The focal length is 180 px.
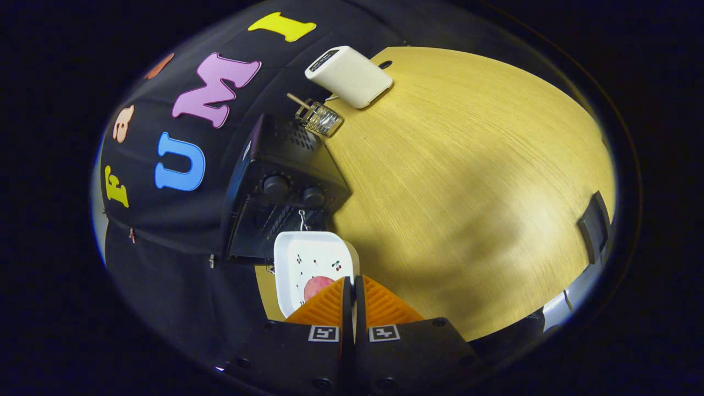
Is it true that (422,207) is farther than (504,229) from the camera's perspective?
Yes

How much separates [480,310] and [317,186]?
323 millimetres

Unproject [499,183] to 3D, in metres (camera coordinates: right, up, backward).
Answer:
(0.181, 0.032, -0.176)

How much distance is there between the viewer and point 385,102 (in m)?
0.337

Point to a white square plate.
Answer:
[308,256]

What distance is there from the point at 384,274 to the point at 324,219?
15.6cm

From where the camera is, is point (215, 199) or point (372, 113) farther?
point (215, 199)

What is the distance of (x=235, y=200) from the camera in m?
0.231

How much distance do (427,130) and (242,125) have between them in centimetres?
73.2

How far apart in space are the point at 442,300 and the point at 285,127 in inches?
18.35

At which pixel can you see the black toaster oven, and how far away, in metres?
(286, 165), 0.235 metres

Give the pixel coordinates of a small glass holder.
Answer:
(318, 117)

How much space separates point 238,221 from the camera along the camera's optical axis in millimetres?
265

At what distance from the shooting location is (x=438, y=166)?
0.239 meters

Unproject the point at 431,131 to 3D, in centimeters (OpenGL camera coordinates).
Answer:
(12.2, 13.9, -25.4)

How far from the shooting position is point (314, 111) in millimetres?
403

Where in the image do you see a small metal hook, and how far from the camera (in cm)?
[302,216], 32.3 cm

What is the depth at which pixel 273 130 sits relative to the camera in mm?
294

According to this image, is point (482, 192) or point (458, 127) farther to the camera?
point (458, 127)

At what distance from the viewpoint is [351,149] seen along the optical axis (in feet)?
1.242

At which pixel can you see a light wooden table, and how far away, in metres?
[467, 192], 0.205 metres

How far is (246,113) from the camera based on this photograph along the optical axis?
1.811ft
